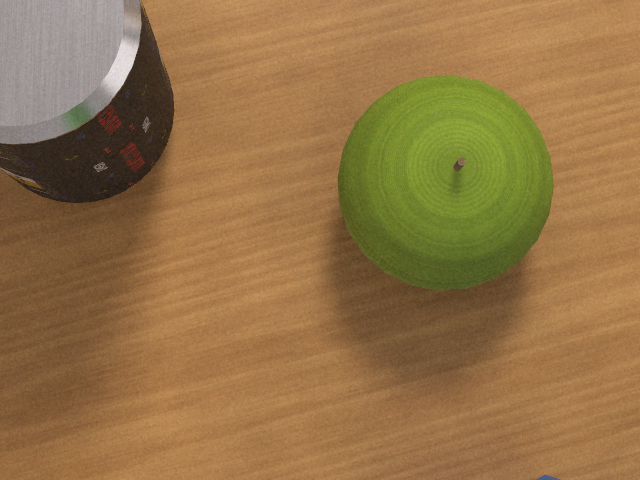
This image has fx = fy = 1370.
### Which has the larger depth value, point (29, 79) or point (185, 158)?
Point (185, 158).

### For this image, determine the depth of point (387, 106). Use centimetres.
~43.2 centimeters.

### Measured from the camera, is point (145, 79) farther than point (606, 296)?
No.

